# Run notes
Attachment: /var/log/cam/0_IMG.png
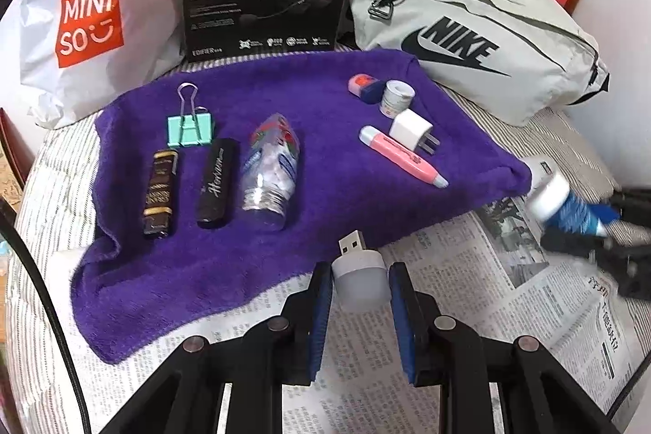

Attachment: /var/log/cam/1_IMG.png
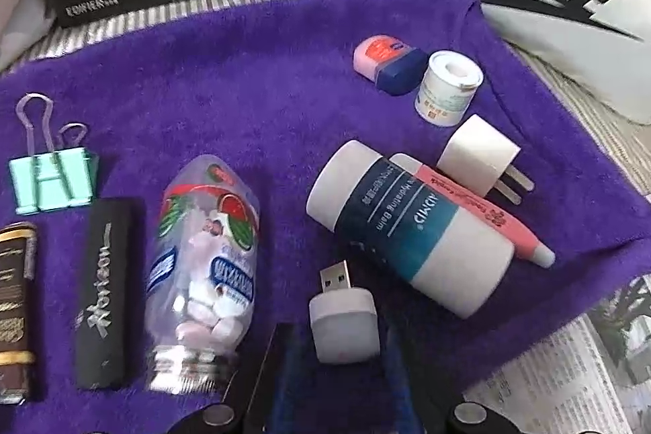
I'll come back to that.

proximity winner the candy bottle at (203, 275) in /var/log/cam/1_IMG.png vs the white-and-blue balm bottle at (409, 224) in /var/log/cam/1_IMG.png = the candy bottle
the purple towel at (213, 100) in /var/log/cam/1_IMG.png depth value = 203 mm
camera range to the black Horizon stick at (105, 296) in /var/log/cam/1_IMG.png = 134 mm
